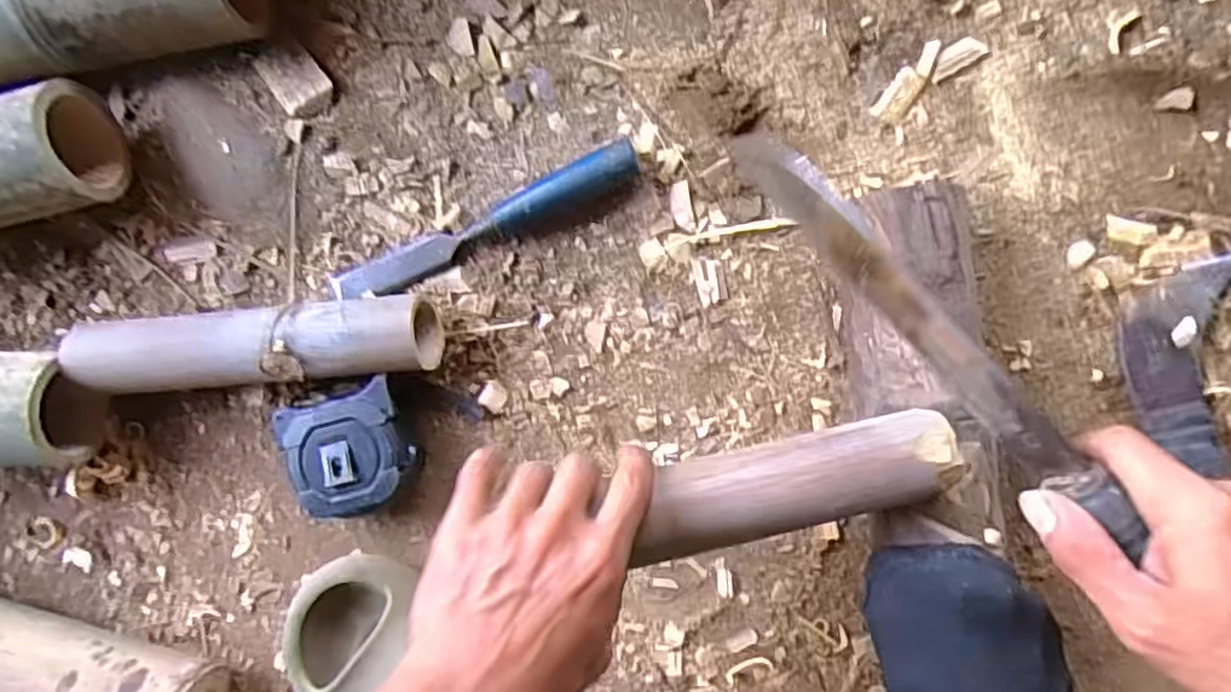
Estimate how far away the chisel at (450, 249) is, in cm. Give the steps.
Edges: (340, 298), (636, 153)
Actual size ~ 21.5 cm
Size in pixels = sqrt((636 - 340)**2 + (298 - 153)**2) = 330 px
Focal length ~ 740 px
Depth = focal length * actual size / size in pixels = 740 * 21.5 / 330 = 48.2 cm
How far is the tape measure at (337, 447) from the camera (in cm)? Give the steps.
Edges: (287, 473), (408, 432)
Actual size ~ 8.4 cm
Size in pixels = sqrt((408 - 287)**2 + (473 - 432)**2) = 128 px
Depth = focal length * actual size / size in pixels = 740 * 8.4 / 128 = 48.6 cm
